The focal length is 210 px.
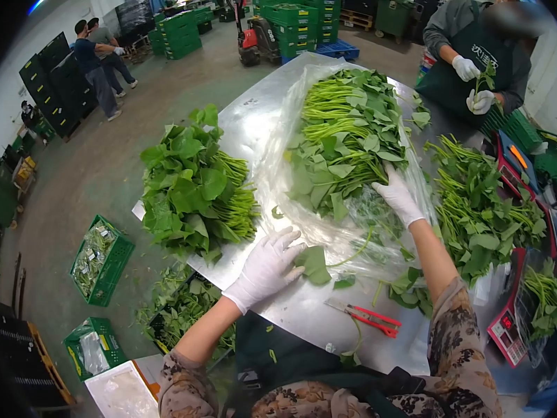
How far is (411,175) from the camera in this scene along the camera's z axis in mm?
516

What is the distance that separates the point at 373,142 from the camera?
42.6 centimetres

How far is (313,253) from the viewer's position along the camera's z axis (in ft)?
1.45

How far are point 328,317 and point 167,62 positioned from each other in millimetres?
3579

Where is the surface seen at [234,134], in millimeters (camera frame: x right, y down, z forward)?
(-143, -240, 649)

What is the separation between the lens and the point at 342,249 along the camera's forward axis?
1.488 feet

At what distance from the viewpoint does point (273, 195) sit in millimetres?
517

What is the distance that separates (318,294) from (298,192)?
23.1cm

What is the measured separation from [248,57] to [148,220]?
2.35 meters

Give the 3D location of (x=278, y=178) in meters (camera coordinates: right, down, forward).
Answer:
(-0.001, -0.078, 0.548)

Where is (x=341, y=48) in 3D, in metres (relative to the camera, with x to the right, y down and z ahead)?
(0.686, -1.862, 1.873)

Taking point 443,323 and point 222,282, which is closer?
point 443,323

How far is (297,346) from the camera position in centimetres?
38.5

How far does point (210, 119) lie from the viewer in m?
0.49

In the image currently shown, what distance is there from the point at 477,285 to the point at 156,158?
33.00 inches

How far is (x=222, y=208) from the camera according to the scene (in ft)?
1.50

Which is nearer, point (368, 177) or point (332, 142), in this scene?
point (332, 142)

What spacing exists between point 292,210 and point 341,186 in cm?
12.7

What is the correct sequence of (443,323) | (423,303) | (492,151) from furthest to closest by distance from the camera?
(492,151) → (423,303) → (443,323)

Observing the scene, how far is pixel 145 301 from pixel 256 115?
126.5 cm

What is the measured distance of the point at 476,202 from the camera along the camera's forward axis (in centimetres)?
41.6

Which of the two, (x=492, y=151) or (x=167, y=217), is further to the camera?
(x=492, y=151)

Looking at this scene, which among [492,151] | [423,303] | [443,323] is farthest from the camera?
[492,151]
